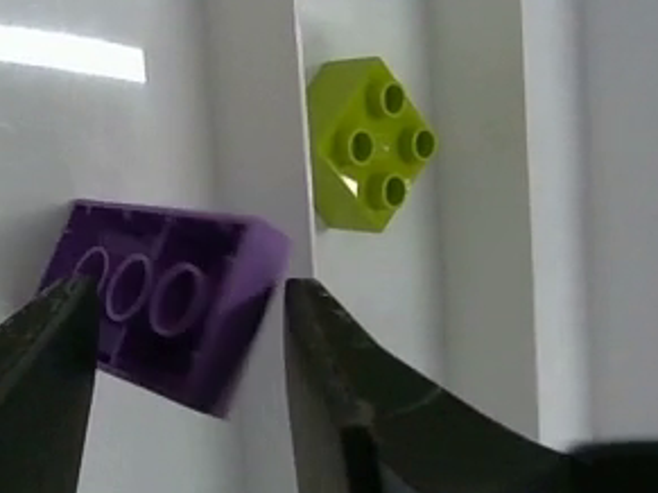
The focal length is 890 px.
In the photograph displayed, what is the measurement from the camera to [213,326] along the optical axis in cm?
14.0

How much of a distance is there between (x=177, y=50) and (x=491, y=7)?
92mm

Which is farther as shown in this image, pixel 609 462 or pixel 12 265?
pixel 12 265

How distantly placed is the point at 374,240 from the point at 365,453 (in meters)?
0.174

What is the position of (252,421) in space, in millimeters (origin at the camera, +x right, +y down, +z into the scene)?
(-19, 43, 218)

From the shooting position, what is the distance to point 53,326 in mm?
115

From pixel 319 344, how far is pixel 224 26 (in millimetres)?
109

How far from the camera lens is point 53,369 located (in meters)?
0.110

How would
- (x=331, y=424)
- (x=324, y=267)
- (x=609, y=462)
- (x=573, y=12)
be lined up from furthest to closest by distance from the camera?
1. (x=573, y=12)
2. (x=324, y=267)
3. (x=331, y=424)
4. (x=609, y=462)

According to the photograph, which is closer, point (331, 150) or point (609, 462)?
point (609, 462)

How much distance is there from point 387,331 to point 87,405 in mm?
131

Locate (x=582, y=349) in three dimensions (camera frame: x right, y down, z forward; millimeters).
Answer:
(89, 36, 328)

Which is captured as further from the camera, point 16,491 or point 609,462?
point 16,491

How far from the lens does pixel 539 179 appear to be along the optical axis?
30.3cm

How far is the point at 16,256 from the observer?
0.587ft

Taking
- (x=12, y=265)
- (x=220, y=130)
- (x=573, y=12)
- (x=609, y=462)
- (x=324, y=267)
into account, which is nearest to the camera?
(x=609, y=462)

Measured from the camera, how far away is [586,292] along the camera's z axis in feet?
1.069

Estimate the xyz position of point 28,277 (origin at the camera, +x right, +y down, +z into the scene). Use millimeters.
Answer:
(-63, 6, 181)

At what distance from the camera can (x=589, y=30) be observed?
30.7 cm

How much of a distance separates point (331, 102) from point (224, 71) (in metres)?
0.029

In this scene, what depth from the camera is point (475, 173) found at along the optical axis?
0.841 ft

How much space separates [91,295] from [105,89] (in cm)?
6.5

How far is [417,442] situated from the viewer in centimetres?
8.2
